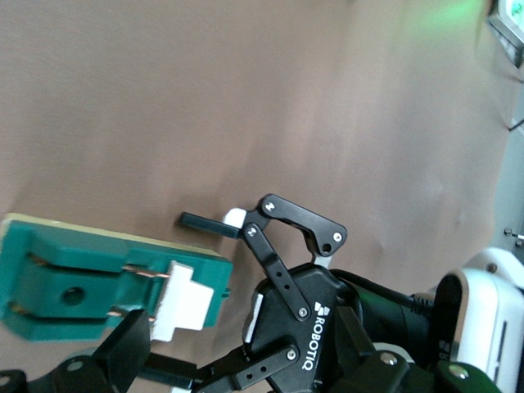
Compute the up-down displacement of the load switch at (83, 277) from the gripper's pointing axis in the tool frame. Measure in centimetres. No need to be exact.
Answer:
up 3 cm
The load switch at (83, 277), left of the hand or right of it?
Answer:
left
